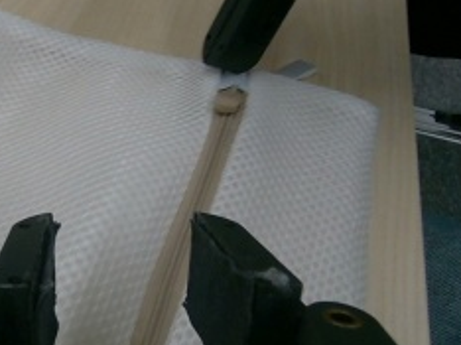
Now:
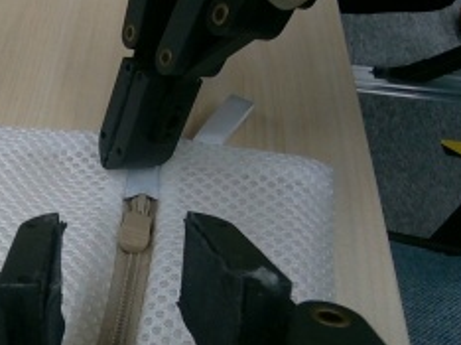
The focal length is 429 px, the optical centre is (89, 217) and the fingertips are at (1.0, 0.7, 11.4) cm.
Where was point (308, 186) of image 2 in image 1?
[358, 115]
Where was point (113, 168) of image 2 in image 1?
[212, 64]
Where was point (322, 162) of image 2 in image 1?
[371, 103]
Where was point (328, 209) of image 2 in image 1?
[370, 135]
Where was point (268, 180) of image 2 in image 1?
[327, 106]
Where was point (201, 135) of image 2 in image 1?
[276, 74]
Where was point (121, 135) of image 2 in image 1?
[225, 35]
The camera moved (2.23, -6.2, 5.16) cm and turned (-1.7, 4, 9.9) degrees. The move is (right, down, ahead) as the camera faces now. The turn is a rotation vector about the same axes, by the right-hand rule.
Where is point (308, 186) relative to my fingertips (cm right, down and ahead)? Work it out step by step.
Same point in image 1: (358, 115)
Lens distortion: small
Corrected for the turn = (358, 115) rotated by (1.7, -4, -9.9) degrees = (299, 65)
Parallax in y = 65 - 186 = -121 px
Pixels from centre = 65 - 217 = -152 px
Depth = (focal length * move down - pixels from centre * move ahead) / parallax = (429 * (-6.2) - (-152) * 5.16) / (-121) = (-2659.8 - (-784.32)) / (-121) = -1875.48 / (-121) = 15.5 cm
Right of the camera = (x - centre x) * depth / focal length = (308 - 89) * 15.5 / 429 = 7.9 cm
Down from the camera = (y - centre y) * depth / focal length = (186 - 217) * 15.5 / 429 = -1.1 cm
Offset = (right, down, depth) - fingertips = (7.9, -1.1, 15.5) - (1.0, 0.7, 11.4) = (6.9, -1.8, 4.1) cm
Between the fingers? no
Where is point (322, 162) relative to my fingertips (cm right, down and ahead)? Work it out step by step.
Same point in image 1: (371, 103)
Lens distortion: small
Corrected for the turn = (371, 103) rotated by (1.7, -4, -9.9) degrees = (309, 51)
Parallax in y = 51 - 162 = -111 px
Pixels from centre = 51 - 217 = -166 px
Depth = (focal length * move down - pixels from centre * move ahead) / parallax = (429 * (-6.2) - (-166) * 5.16) / (-111) = (-2659.8 - (-856.56)) / (-111) = -1803.24 / (-111) = 16.2 cm
Right of the camera = (x - centre x) * depth / focal length = (322 - 89) * 16.2 / 429 = 8.8 cm
Down from the camera = (y - centre y) * depth / focal length = (162 - 217) * 16.2 / 429 = -2.1 cm
Offset = (right, down, depth) - fingertips = (8.8, -2.1, 16.2) - (1.0, 0.7, 11.4) = (7.8, -2.8, 4.8) cm
Between the fingers? no
